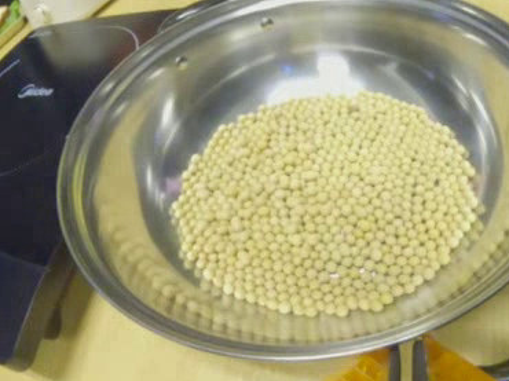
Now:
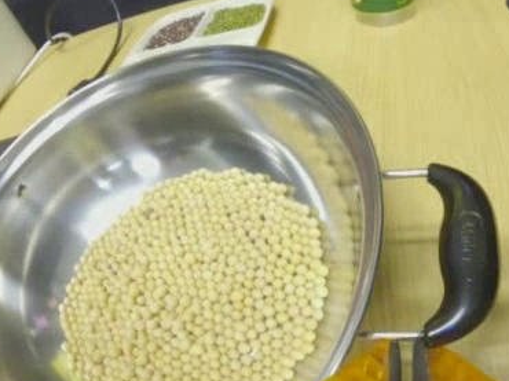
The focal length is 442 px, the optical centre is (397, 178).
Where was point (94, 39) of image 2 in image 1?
out of view
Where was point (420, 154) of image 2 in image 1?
out of view
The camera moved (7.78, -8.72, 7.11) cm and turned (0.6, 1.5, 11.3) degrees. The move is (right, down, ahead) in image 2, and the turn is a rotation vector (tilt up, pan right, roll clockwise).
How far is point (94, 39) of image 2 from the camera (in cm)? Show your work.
Match in image 1: out of view, so can't triangulate
Depth by eye ≈ 48.3 cm
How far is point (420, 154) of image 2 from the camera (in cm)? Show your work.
Match in image 1: out of view, so can't triangulate
Depth by eye ≈ 27.8 cm
